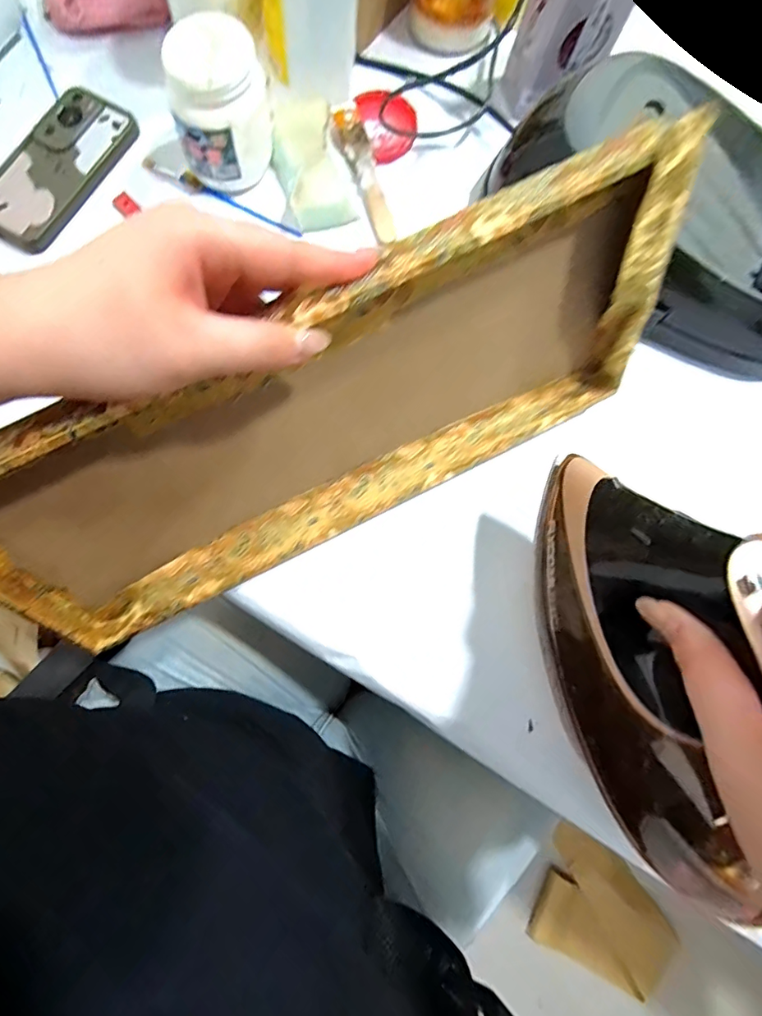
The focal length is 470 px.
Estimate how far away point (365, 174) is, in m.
0.41
